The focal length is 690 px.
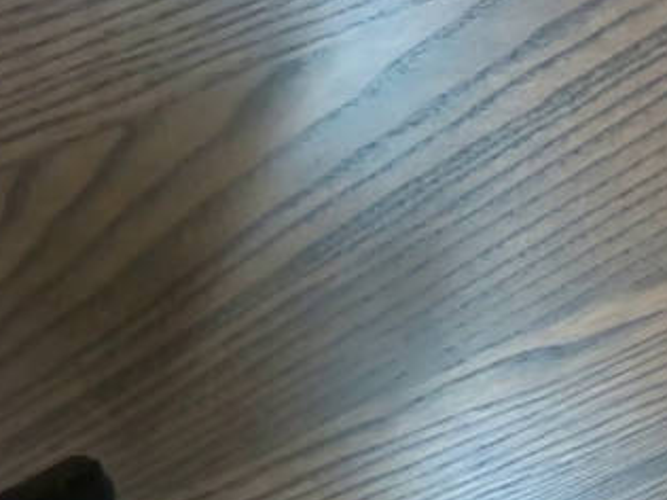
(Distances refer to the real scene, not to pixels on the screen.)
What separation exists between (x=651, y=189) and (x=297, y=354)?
140 millimetres

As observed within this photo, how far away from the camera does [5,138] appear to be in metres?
0.221

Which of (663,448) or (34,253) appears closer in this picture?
(34,253)

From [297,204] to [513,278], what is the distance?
0.264 ft

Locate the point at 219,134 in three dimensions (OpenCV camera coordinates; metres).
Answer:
(-0.035, -0.036, 0.224)

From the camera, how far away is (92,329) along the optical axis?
0.235 meters

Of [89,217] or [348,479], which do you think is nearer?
[89,217]

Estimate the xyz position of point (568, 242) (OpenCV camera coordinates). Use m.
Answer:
(0.085, -0.003, 0.240)

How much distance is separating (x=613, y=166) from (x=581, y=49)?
4.3 centimetres

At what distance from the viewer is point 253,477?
0.250 metres

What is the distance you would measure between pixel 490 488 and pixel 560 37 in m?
0.168

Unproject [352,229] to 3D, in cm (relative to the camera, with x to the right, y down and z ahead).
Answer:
(0.7, -0.7, 23.4)

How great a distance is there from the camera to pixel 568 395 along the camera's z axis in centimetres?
25.3

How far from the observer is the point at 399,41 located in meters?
0.222

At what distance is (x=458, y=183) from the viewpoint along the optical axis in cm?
23.3

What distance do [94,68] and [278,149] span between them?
0.190ft

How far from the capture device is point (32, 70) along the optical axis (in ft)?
0.713

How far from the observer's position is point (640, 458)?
261 millimetres

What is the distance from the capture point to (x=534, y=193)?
9.25 inches

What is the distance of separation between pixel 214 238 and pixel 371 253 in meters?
0.051

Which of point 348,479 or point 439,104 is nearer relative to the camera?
point 439,104
